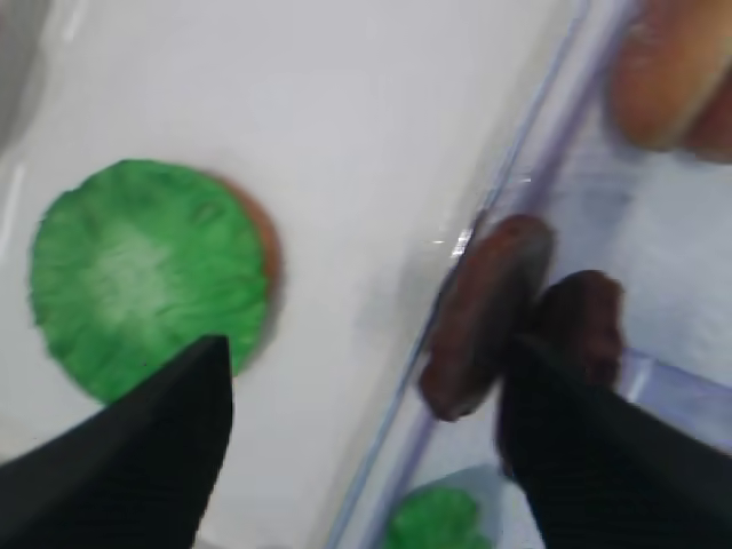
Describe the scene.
Two dark, blurry gripper fingers reach in from the bottom over a pale surface and a clear-edged container. On the left is a round item with a ruffled bright green layer on top. On the right are dark reddish-brown oblong pieces, with lighter brown items in the top corner and another bit of green at the bottom.
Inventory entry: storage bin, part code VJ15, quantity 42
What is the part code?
VJ15
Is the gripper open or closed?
Open
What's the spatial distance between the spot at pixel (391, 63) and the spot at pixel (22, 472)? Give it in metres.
~0.25 m
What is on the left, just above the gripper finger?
It is a round item topped with a ruffled, bright green leaf-like layer, like toy lettuce.
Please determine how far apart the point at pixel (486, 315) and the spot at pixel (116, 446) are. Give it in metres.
~0.15 m
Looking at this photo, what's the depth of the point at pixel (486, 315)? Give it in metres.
~0.21 m
